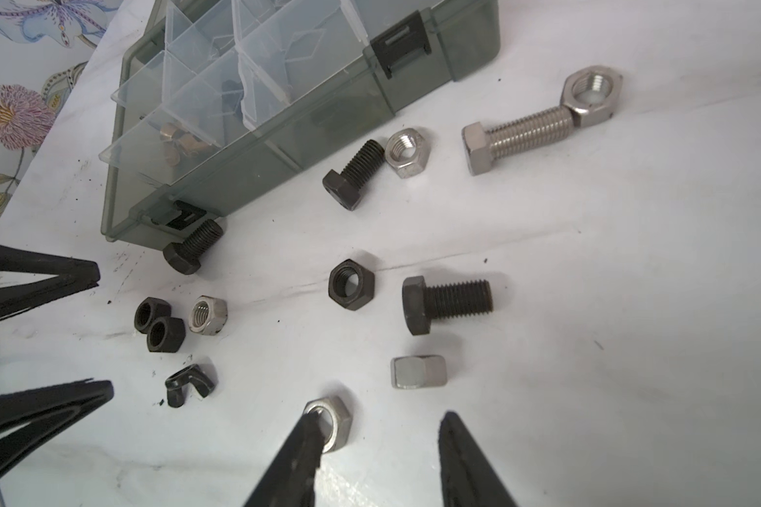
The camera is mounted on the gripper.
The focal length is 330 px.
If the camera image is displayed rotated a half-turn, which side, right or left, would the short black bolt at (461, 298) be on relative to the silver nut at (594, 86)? right
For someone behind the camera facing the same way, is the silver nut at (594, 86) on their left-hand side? no
